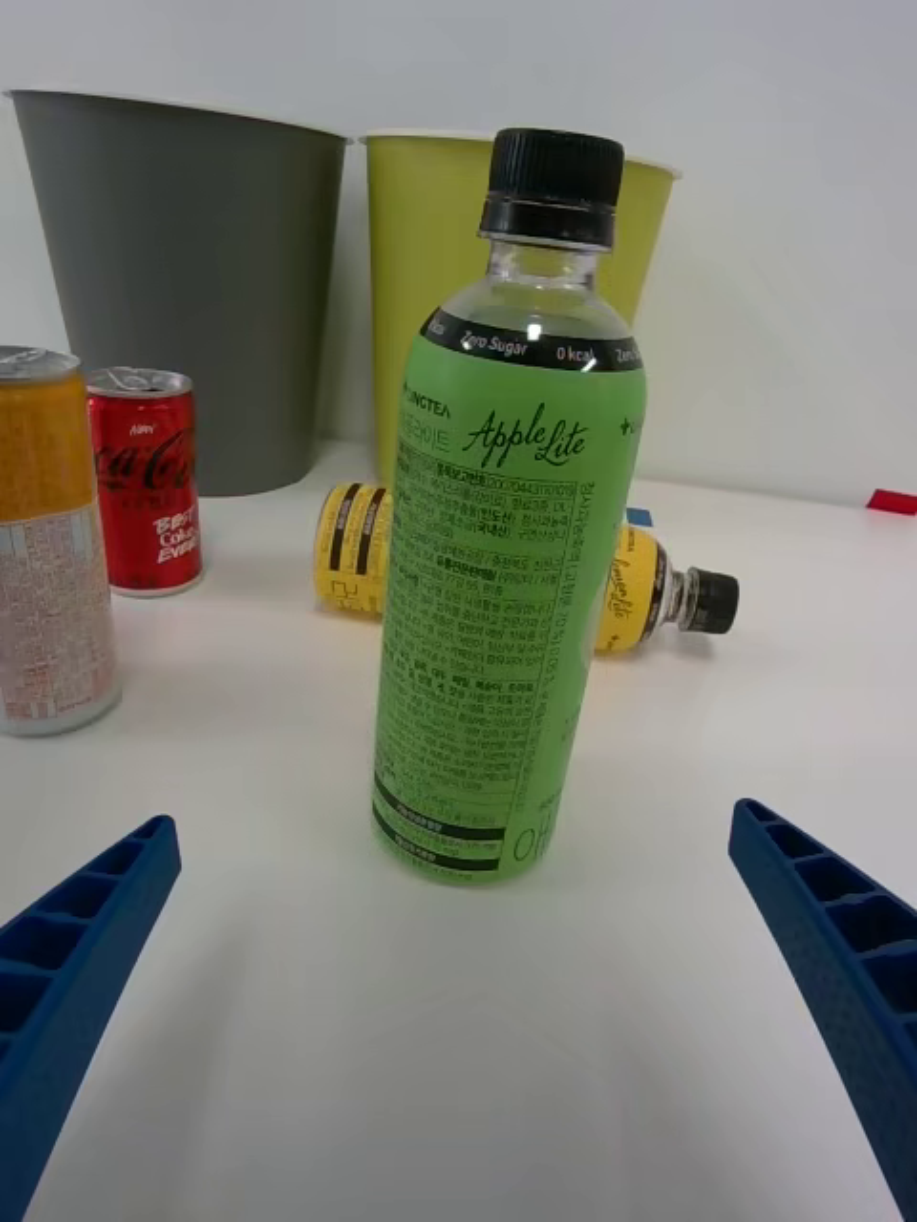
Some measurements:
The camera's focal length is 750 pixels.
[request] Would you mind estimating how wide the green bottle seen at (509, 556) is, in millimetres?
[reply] 59
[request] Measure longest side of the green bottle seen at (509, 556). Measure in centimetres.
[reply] 20.1
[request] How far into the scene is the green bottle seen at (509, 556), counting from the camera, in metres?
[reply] 0.181
